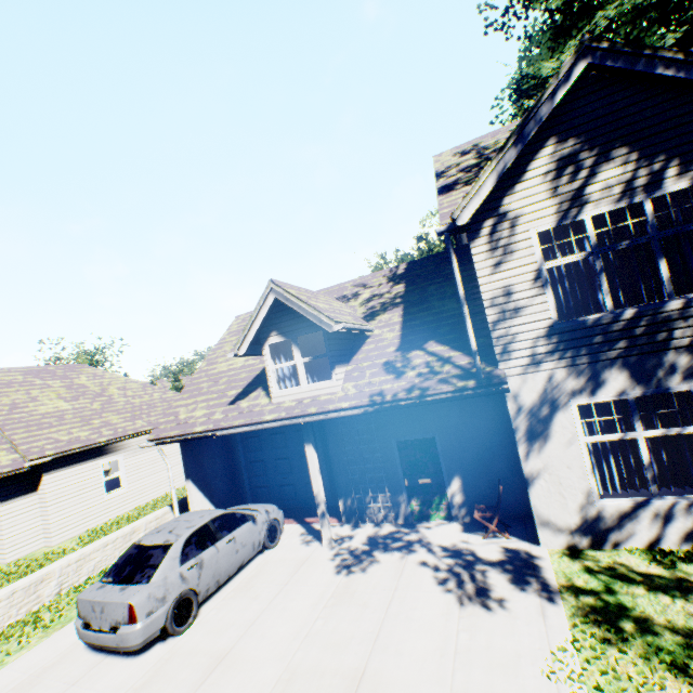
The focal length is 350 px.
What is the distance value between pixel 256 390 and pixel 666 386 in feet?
31.4

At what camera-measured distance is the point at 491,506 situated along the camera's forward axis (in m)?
8.12

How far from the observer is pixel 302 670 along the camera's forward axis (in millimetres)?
5227

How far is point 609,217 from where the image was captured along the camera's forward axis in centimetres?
677

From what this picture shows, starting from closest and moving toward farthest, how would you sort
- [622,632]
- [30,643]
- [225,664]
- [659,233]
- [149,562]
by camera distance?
[622,632] → [225,664] → [659,233] → [149,562] → [30,643]

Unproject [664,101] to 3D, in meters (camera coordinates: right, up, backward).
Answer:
(5.71, 4.40, -6.22)

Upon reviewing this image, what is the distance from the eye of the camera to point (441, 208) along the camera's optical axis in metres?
8.24

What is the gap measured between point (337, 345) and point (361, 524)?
503 centimetres

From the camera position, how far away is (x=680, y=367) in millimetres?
6172

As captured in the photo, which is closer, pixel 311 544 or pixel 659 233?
pixel 659 233

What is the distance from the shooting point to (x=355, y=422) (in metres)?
9.68

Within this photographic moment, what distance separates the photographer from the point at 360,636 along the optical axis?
223 inches

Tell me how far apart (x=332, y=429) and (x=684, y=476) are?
7.66 metres

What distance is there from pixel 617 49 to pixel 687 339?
17.0ft

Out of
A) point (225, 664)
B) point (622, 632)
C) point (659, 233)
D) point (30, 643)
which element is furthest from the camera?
point (30, 643)

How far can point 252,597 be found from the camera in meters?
7.36

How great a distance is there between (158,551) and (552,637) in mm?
7107

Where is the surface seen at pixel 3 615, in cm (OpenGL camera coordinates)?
(-807, -634, -816)

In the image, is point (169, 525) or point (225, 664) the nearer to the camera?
point (225, 664)

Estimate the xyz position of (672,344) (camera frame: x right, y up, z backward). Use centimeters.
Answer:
(585, 3, -621)

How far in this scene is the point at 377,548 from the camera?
829 centimetres

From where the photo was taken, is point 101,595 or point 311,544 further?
point 311,544

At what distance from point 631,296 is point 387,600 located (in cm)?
736
